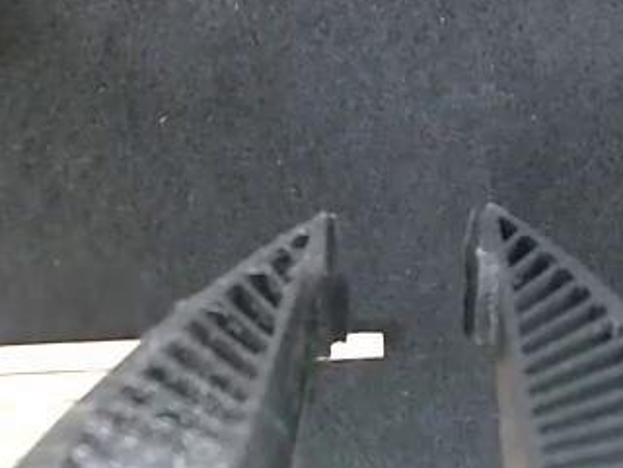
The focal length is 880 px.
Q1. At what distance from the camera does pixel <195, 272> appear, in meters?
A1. 0.194 meters

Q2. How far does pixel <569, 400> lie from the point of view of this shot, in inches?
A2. 3.8 inches

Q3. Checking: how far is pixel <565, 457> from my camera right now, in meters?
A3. 0.090 meters

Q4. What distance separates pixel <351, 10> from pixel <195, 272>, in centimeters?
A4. 6.7 centimeters

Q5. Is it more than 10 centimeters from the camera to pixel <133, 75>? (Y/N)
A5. Y

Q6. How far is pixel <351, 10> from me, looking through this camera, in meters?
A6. 0.197 meters

